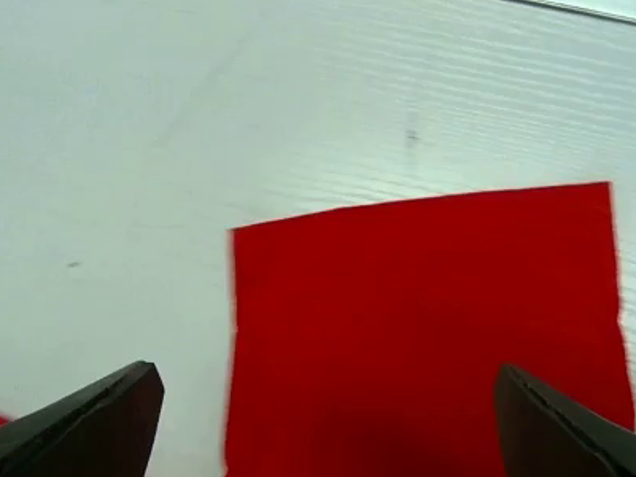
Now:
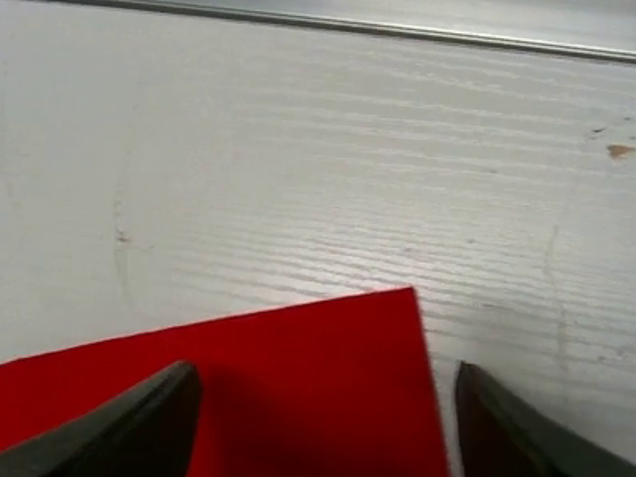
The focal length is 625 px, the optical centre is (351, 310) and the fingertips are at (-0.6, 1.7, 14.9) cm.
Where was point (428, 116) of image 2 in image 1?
[629, 75]
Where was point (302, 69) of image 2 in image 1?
[540, 35]
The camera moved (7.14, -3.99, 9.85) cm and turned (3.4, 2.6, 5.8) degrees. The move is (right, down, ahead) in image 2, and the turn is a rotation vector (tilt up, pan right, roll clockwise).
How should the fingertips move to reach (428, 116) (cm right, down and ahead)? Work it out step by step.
In image 1: (629, 75)
Lens distortion: small
Corrected for the turn = (629, 75) rotated by (-3.4, -2.6, -5.8) degrees = (568, 96)
Disparity in x = 568 - 428 = 140 px
Pixels from centre = 568 - 351 = 217 px
Depth = (focal length × move right - pixels from centre × move ahead) / disparity = (625 × 7.14 - 217 × 9.85) / 140 = (4462.5 - 2137.45) / 140 = 2325.05 / 140 = 16.6 cm
Right of the camera = (x - centre x) × depth / focal length = (428 - 351) × 16.6 / 625 = 2.0 cm
Down from the camera = (y - centre y) × depth / focal length = (116 - 310) × 16.6 / 625 = -5.2 cm
From the fingertips = (right, down, depth) - fingertips = (2.0, -5.2, 16.6) - (-0.6, 1.7, 14.9) = (2.6, -6.9, 1.7) cm
Is that point where the fingertips would close? no
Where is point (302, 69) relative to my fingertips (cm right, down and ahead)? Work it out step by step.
In image 1: (540, 35)
Lens distortion: small
Corrected for the turn = (540, 35) rotated by (-3.4, -2.6, -5.8) degrees = (480, 65)
Disparity in x = 480 - 302 = 178 px
Pixels from centre = 480 - 351 = 129 px
Depth = (focal length × move right - pixels from centre × move ahead) / disparity = (625 × 7.14 - 129 × 9.85) / 178 = (4462.5 - 1270.65) / 178 = 3191.85 / 178 = 17.9 cm
Right of the camera = (x - centre x) × depth / focal length = (302 - 351) × 17.9 / 625 = -1.4 cm
Down from the camera = (y - centre y) × depth / focal length = (69 - 310) × 17.9 / 625 = -6.9 cm
From the fingertips = (right, down, depth) - fingertips = (-1.4, -6.9, 17.9) - (-0.6, 1.7, 14.9) = (-0.8, -8.6, 3.0) cm
Is that point where the fingertips would close? no
